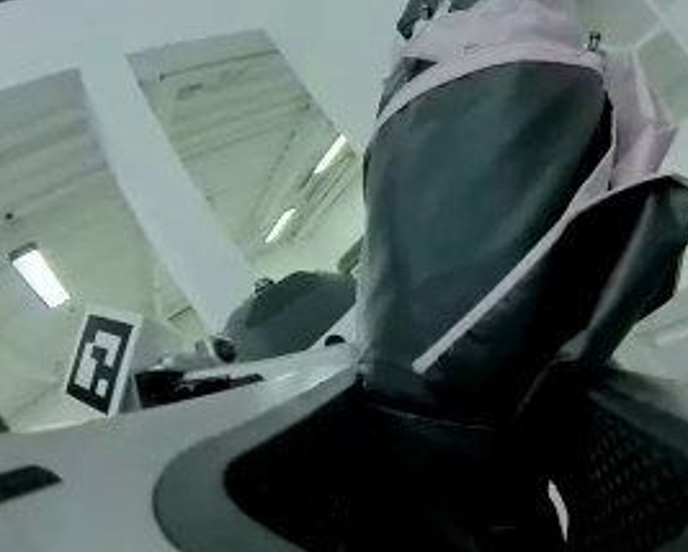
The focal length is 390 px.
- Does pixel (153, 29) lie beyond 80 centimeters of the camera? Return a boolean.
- True
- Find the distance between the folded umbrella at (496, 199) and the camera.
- Around 8 centimeters
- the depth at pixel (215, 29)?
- Around 190 centimeters
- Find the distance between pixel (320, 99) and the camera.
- Around 200 centimeters
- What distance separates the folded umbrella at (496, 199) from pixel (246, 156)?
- Around 420 centimeters
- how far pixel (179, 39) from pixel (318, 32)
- Around 73 centimeters
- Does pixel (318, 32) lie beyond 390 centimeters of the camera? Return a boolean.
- False
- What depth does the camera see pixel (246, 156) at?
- Around 397 centimeters
